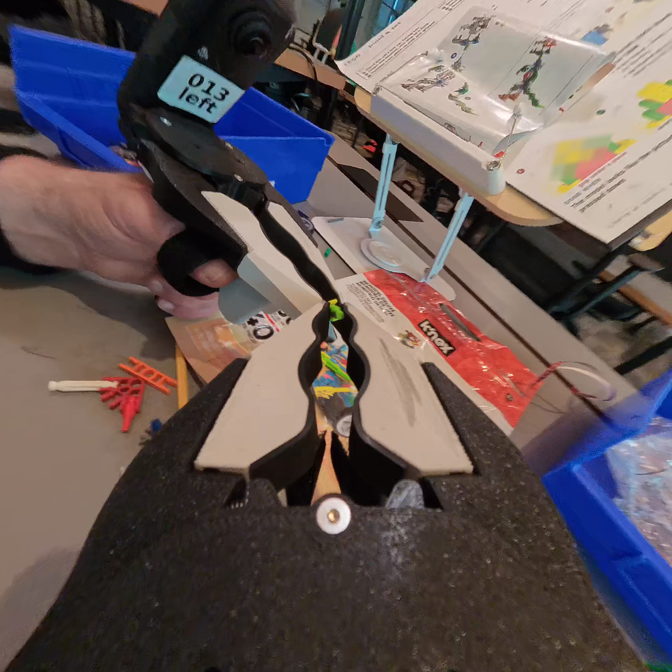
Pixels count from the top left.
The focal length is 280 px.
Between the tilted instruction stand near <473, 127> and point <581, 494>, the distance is 33.8 cm.
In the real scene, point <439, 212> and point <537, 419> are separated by 292.0 cm, point to point.
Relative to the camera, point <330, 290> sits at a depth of 16.4 cm.
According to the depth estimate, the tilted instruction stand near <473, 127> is 27.9 cm from the camera.
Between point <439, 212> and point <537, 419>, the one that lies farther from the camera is point <439, 212>.
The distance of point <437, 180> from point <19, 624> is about 220.5 cm.
